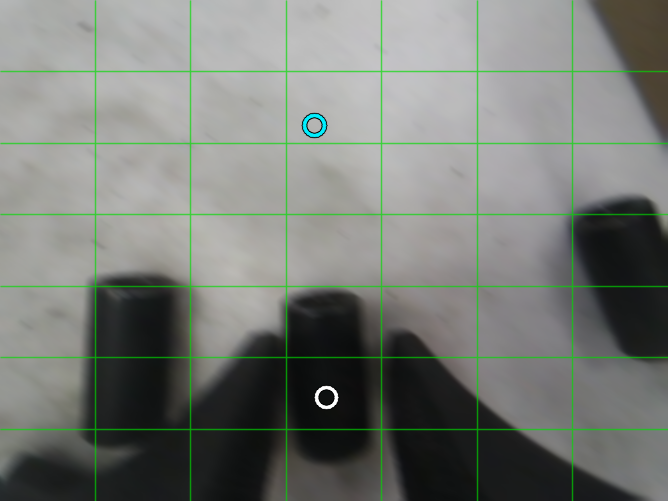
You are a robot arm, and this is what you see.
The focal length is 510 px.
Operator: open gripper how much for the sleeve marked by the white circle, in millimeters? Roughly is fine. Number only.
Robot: 17
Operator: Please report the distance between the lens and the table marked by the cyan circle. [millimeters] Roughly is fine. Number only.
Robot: 119
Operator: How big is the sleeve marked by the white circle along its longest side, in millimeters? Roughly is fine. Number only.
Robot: 36
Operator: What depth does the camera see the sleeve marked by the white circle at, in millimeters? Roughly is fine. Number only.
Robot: 105
